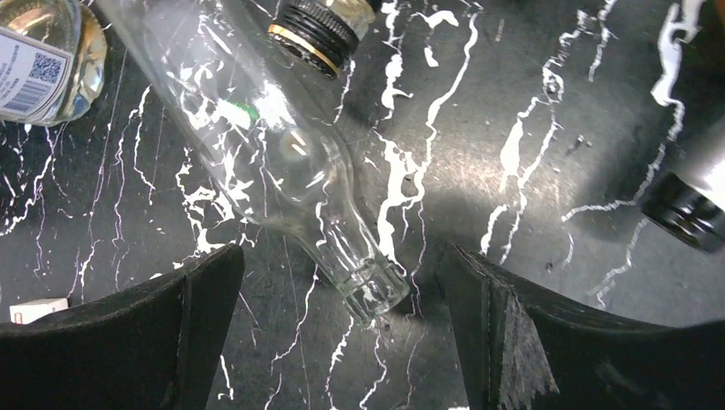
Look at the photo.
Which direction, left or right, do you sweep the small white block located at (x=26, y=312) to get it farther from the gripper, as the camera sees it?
left

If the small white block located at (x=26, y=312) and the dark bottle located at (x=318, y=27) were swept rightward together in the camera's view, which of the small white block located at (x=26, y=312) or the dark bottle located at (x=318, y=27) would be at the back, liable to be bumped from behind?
the small white block

